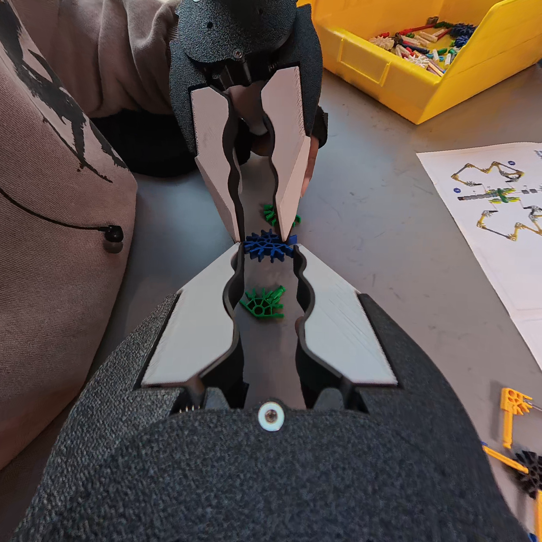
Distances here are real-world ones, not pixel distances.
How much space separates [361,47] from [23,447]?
0.468 meters

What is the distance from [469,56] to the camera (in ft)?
0.710

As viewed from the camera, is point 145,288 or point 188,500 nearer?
point 188,500

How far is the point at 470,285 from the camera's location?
184 mm

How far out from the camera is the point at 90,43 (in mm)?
225

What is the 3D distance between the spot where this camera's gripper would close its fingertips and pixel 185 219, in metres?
0.112

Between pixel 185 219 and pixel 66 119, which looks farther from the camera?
pixel 185 219

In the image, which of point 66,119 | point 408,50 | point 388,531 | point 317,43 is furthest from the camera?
point 408,50

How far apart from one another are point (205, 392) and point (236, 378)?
19 mm

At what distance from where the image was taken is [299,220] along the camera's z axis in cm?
21.1

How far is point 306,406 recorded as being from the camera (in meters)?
0.148

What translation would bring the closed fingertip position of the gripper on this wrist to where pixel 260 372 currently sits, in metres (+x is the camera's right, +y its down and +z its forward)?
(-0.007, 0.085, 0.005)

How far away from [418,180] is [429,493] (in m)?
0.269

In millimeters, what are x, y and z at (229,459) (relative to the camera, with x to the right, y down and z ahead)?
(-8, 37, 45)

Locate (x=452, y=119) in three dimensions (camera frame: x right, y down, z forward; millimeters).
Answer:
(226, -188, 282)

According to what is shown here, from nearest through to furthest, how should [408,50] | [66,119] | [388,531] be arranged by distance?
[388,531], [66,119], [408,50]

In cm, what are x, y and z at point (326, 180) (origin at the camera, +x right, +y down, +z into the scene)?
(5.9, -9.5, 24.0)

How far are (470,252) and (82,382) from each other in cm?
31.7

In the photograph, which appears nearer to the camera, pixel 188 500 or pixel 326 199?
pixel 188 500

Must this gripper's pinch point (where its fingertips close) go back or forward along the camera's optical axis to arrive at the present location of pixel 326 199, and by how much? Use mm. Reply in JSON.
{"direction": "forward", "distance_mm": 75}

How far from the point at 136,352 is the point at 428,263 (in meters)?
0.217

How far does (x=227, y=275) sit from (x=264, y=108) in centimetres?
10.6

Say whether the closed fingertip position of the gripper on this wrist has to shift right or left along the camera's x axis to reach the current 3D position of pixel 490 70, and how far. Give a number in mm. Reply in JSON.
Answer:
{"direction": "right", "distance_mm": 257}

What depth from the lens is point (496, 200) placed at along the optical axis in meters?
0.222

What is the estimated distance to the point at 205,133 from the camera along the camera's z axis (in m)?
0.144

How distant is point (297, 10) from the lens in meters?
0.131

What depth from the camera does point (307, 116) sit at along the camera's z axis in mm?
134
